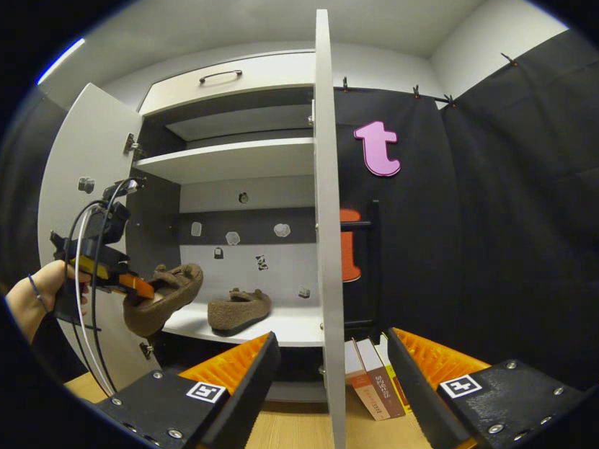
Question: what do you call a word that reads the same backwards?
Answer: a palindrome

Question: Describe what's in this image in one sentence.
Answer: A hand-held gripper with orange fingers holds a brown shoe at an open white cabinet where a matching shoe sits on a shelf, with black cloth and a pink letter t on the right.

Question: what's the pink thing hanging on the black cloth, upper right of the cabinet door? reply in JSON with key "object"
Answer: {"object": "letter t"}

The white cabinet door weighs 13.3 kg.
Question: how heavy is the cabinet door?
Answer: 13.3 kg

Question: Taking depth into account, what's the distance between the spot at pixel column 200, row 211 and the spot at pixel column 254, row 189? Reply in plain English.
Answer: Somewhere around 19.9 centimetres.

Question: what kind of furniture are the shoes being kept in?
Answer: an open white cabinet

